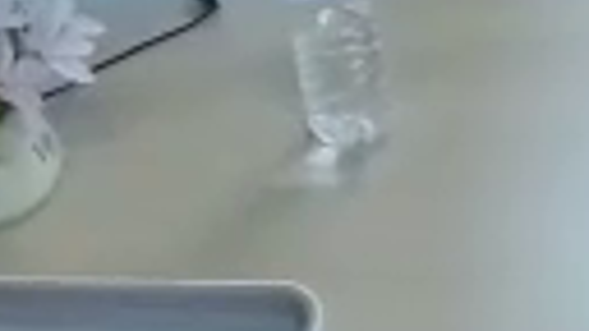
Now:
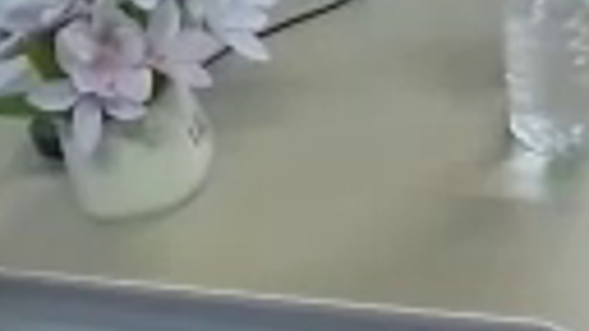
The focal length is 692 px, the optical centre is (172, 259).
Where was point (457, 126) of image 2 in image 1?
[280, 127]
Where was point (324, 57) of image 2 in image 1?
[172, 74]
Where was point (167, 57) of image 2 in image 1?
[4, 84]
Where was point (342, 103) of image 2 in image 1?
[178, 115]
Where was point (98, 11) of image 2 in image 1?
out of view
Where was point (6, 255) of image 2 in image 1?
out of view
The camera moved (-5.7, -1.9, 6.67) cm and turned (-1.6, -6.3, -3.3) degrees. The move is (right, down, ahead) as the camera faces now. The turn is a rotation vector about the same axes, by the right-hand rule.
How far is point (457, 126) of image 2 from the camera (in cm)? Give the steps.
Match in image 1: (280, 127)
Lens distortion: too large to triangulate
Estimated depth ≈ 46.9 cm
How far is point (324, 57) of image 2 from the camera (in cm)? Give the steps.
Match in image 1: (172, 74)
Lens distortion: too large to triangulate
Estimated depth ≈ 64.0 cm
